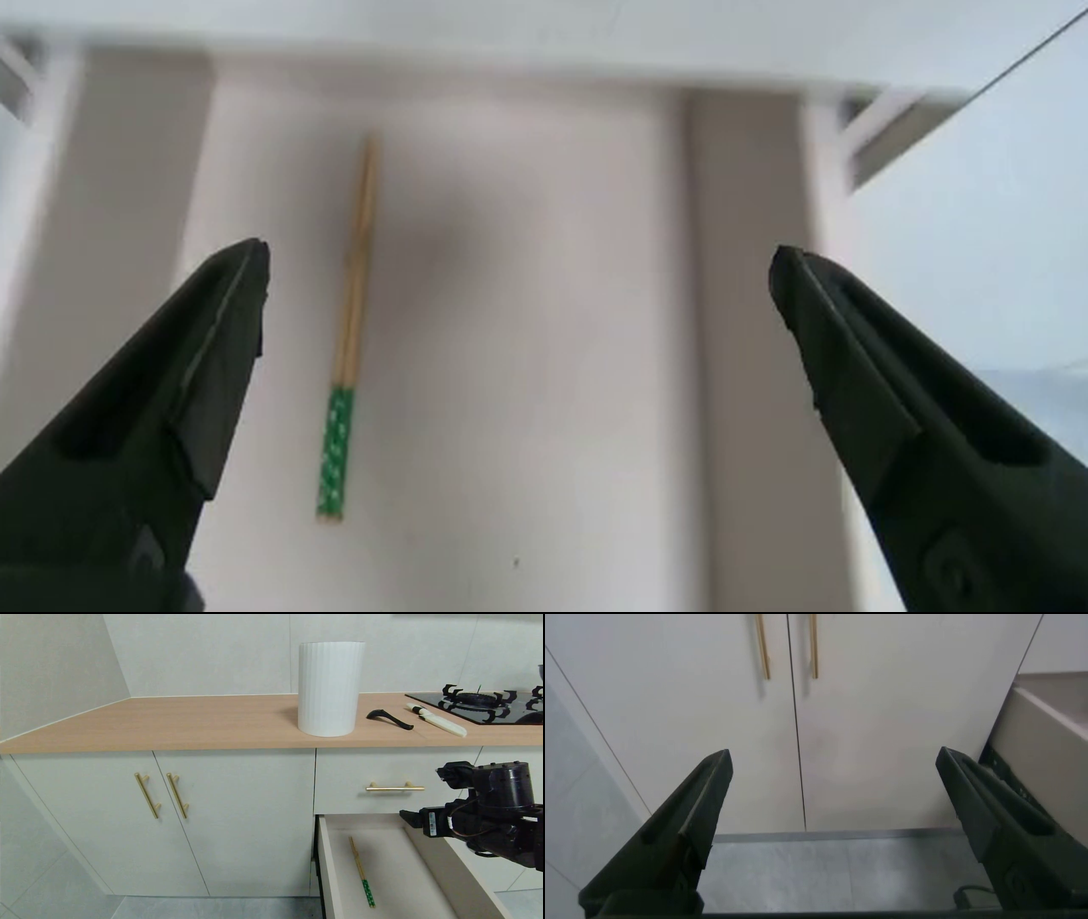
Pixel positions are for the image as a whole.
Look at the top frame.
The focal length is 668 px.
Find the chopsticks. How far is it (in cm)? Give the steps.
Pixel: (344, 366)
Opposite edges: (328, 519), (370, 137)
Size in the image = √((370 - 328)² + (519 - 137)²) = 384 px
Physical size ≈ 23.4 cm
Depth = focal length · physical size / size in the image = 668 · 23.4 / 384 = 40.7 cm
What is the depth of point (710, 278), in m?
0.37
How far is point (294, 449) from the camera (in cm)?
37.3
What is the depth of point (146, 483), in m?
0.08
